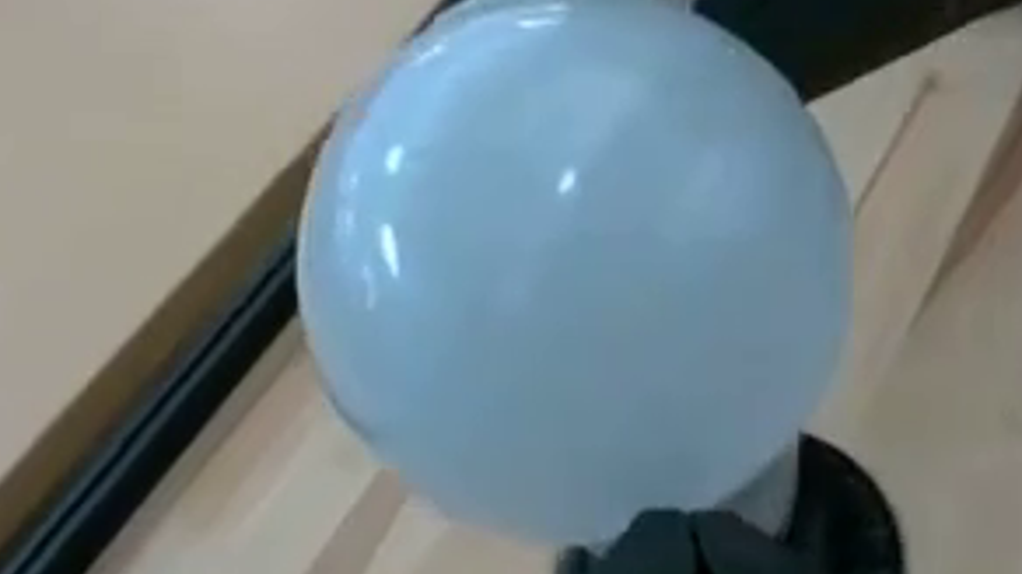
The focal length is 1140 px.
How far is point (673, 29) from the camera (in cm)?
12.5
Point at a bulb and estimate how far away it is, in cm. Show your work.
Position in the image: (568, 274)
Opposite edges: (384, 461), (775, 70)
Apparent size = √((775 − 384)² + (461 − 70)²) = 553 px
True size ≈ 6.2 cm
Distance = focal length × true size / apparent size = 1140 × 6.2 / 553 = 12.8 cm
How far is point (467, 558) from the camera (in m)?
0.45
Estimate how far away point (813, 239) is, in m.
0.12
